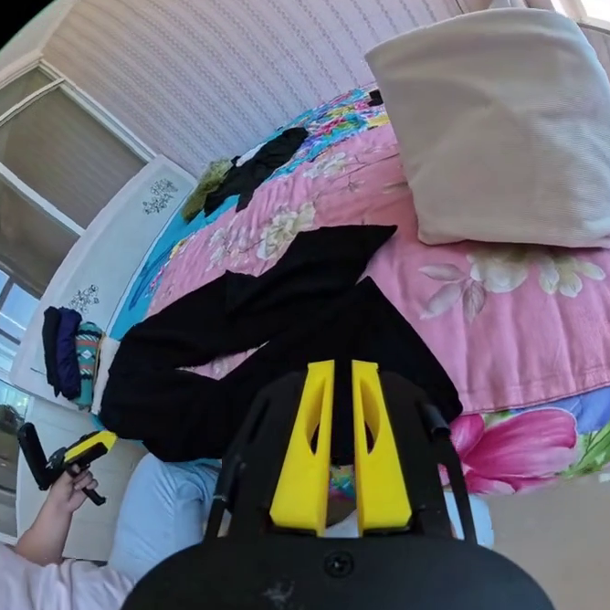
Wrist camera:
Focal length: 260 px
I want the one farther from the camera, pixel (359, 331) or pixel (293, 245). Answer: pixel (293, 245)
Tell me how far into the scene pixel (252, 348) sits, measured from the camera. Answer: 480 mm
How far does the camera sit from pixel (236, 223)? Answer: 947 mm
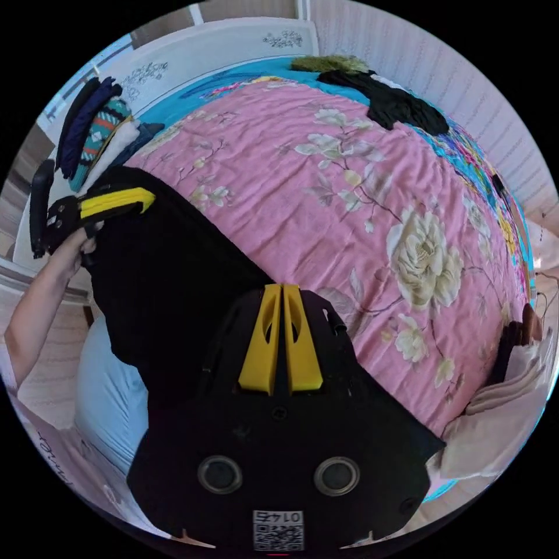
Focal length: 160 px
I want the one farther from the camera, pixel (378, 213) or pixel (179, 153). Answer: pixel (179, 153)
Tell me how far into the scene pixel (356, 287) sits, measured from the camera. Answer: 217 mm
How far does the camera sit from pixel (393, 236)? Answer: 234 mm
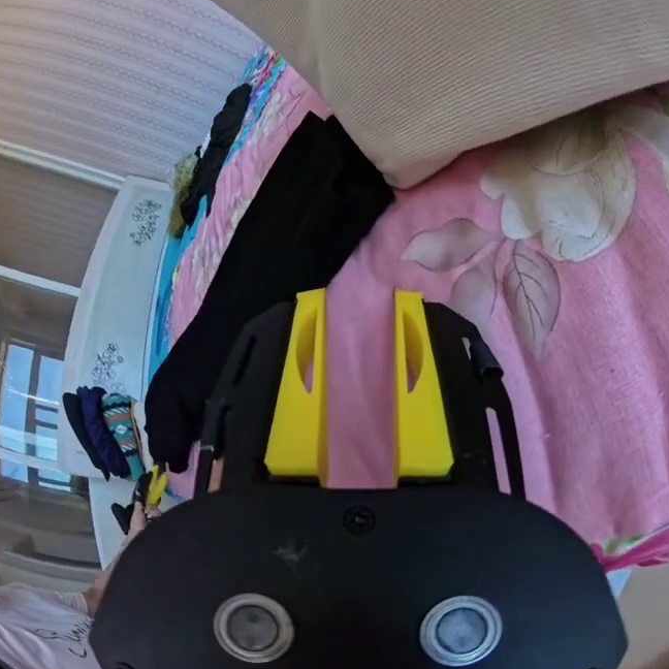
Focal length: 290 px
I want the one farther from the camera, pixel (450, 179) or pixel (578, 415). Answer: pixel (450, 179)
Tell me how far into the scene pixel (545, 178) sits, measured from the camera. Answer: 116 mm
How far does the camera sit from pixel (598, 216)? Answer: 96 mm
